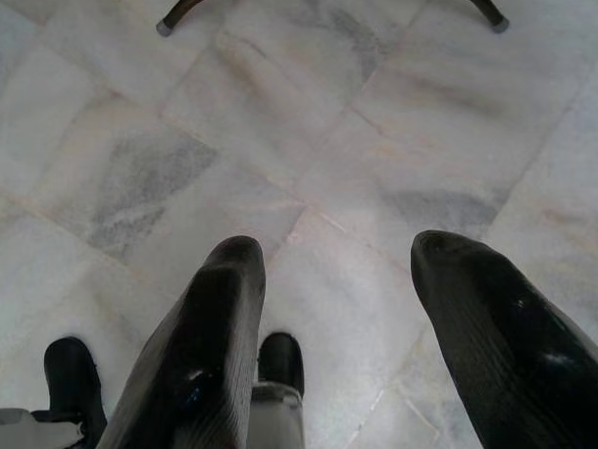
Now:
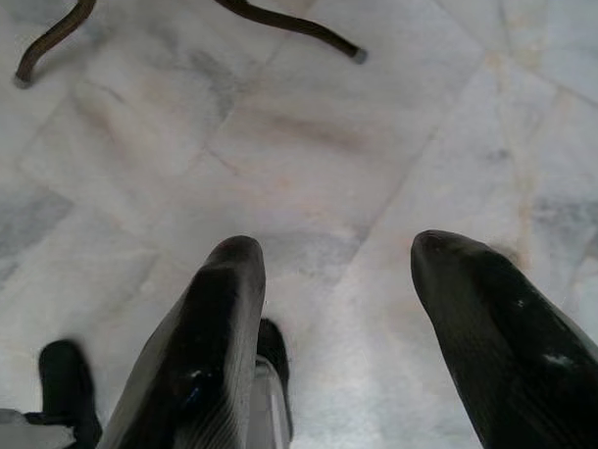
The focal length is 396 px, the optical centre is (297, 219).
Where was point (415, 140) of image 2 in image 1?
[552, 110]
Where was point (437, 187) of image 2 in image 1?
[574, 156]
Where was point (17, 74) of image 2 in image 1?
[164, 23]
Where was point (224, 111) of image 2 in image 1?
[367, 70]
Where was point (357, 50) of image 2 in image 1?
[502, 18]
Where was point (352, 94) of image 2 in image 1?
[491, 61]
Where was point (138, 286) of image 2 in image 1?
[285, 237]
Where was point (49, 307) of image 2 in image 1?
[197, 253]
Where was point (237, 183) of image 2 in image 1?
[381, 142]
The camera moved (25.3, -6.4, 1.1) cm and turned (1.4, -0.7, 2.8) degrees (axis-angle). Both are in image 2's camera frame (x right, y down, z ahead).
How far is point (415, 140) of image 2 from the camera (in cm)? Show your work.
Match in image 1: (552, 110)
Lens distortion: small
With the camera's turn undone = (552, 110) rotated by (-1.4, 0.7, -2.8) degrees = (552, 107)
Disparity in x = 552 - 415 = 137 px
Pixels from centre = 552 - 297 = 255 px
Depth = (focal length · move right - pixels from centre · move ahead) / disparity = (396 · 25.3 - 255 · 1.1) / 137 = (10018.8 - 280.5) / 137 = 9738.3 / 137 = 71.1 cm
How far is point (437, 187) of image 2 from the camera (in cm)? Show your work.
Match in image 1: (574, 156)
Lens distortion: small
With the camera's turn undone = (574, 156) rotated by (-1.4, 0.7, -2.8) degrees = (577, 152)
Disparity in x = 577 - 437 = 140 px
Pixels from centre = 577 - 297 = 280 px
Depth = (focal length · move right - pixels from centre · move ahead) / disparity = (396 · 25.3 - 280 · 1.1) / 140 = (10018.8 - 308) / 140 = 9710.8 / 140 = 69.4 cm
